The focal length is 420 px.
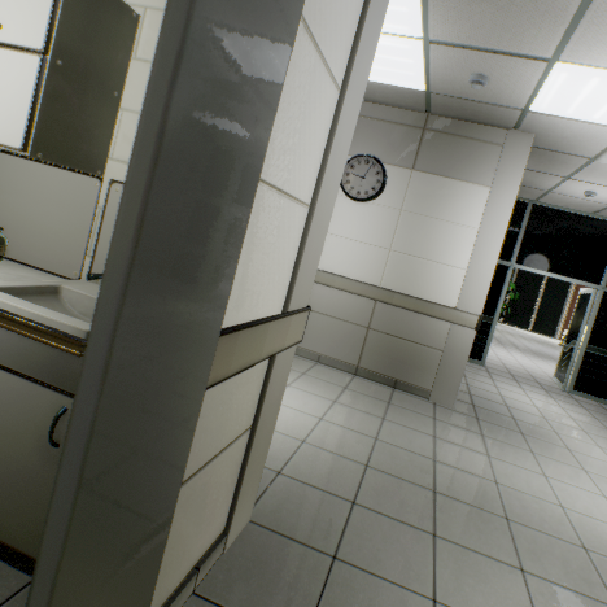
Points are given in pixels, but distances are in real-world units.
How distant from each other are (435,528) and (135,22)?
10.5 feet

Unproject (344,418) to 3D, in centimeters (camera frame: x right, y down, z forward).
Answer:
(39, 103, 381)

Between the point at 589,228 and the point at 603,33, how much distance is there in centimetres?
567

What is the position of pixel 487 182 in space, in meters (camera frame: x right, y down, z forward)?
(2.14, -1.41, 4.55)

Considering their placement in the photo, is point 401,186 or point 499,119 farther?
point 401,186

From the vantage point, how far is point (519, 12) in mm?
2495

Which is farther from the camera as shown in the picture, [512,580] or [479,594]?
[512,580]

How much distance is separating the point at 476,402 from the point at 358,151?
356 cm

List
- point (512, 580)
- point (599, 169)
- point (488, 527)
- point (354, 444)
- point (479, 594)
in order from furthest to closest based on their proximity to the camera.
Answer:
point (599, 169) > point (354, 444) > point (488, 527) > point (512, 580) > point (479, 594)

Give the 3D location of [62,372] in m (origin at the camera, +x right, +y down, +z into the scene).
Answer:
(-0.82, 0.23, 1.55)

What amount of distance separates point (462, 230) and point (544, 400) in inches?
138

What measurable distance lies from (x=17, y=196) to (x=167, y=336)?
194 centimetres

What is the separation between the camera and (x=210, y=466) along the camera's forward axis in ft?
5.28

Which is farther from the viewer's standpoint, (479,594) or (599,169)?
(599,169)

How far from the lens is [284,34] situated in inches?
38.8

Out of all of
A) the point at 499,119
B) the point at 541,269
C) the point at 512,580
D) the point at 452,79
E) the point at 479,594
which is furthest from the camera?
the point at 541,269

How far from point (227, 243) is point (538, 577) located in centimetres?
257

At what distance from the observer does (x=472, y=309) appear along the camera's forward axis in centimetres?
468

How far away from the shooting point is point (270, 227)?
4.76ft

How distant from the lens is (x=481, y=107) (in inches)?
160

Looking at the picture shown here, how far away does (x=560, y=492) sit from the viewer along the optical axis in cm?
336

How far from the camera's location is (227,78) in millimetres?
836

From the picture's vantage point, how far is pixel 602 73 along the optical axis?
2.85 metres
